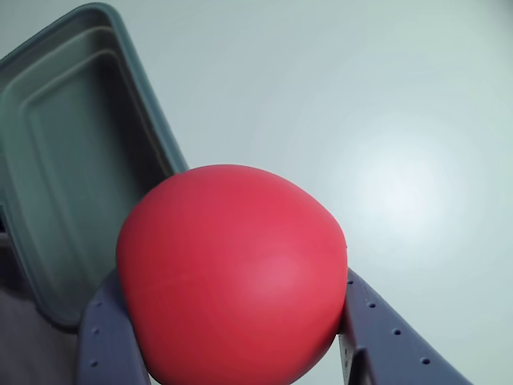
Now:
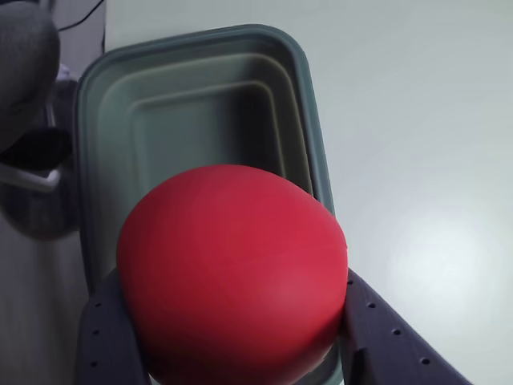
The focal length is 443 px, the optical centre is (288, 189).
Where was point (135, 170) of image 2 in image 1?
[39, 154]
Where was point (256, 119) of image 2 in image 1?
[117, 81]
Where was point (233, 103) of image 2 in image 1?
[96, 75]
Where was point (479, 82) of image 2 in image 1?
out of view
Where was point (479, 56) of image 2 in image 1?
out of view
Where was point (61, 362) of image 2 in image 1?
out of view
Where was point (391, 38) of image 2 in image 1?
out of view
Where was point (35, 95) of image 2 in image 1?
out of view
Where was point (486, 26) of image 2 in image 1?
out of view
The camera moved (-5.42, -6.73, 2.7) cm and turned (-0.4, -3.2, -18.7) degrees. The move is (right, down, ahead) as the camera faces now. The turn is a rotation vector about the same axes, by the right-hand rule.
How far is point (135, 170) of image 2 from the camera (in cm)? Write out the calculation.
In image 1: (39, 154)
Lens distortion: too large to triangulate
Depth ≈ 24.2 cm
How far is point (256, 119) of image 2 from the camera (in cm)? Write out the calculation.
In image 1: (117, 81)
Lens distortion: too large to triangulate
Depth ≈ 25.1 cm
